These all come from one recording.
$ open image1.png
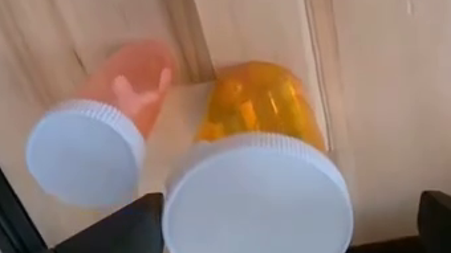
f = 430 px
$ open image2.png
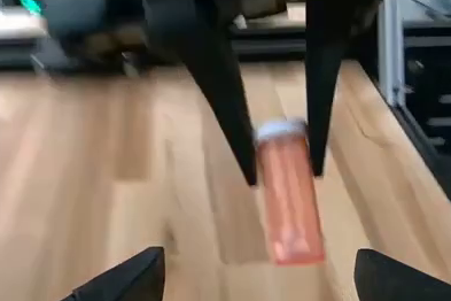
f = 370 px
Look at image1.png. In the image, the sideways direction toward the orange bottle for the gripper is left.
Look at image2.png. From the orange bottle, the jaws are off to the left as seen in the photo.
